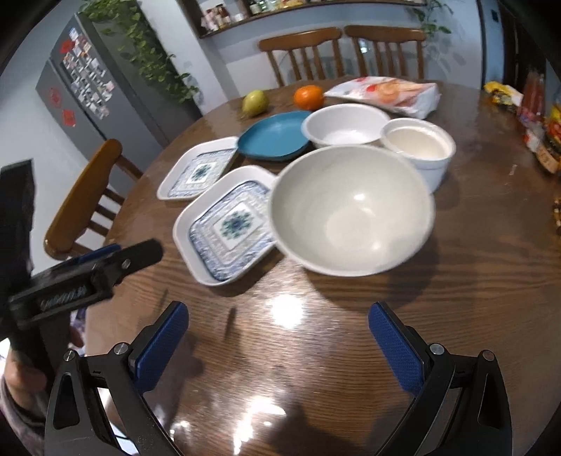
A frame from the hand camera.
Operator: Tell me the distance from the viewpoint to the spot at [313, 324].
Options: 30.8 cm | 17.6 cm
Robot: 17.6 cm
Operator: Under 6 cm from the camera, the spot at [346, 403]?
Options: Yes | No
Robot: No
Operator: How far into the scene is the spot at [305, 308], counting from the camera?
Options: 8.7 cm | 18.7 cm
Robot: 18.7 cm
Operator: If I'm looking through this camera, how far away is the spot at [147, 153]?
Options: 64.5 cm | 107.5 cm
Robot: 107.5 cm
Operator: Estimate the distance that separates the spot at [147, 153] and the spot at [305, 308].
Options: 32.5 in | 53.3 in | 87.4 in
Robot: 53.3 in
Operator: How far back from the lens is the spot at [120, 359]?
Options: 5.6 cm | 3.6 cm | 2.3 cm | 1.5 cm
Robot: 5.6 cm
